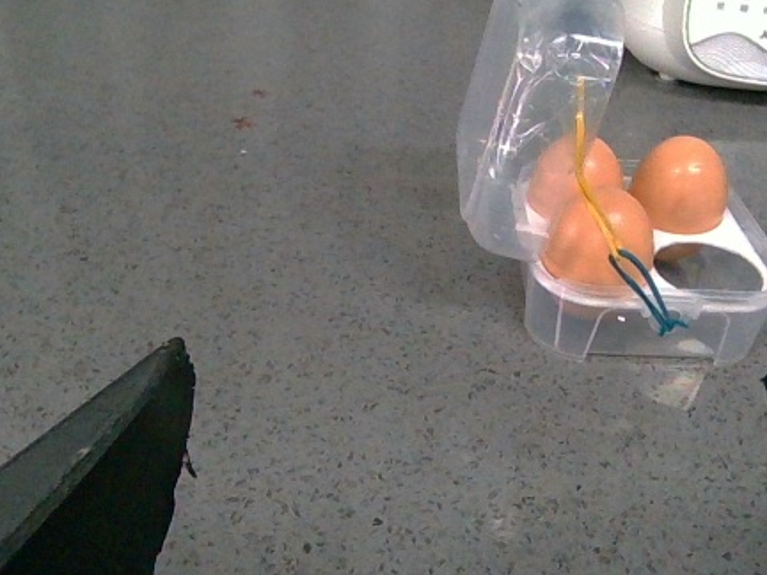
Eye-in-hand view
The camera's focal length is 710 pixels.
1. Does the end effector need a leftward or rightward shift to align with the egg @ 680,178?
Should be right.
2. Question for the scene: gripper goes 100 millimetres ahead in its facing direction — is the egg @ 680,178 still beyond it? (yes/no)
Yes
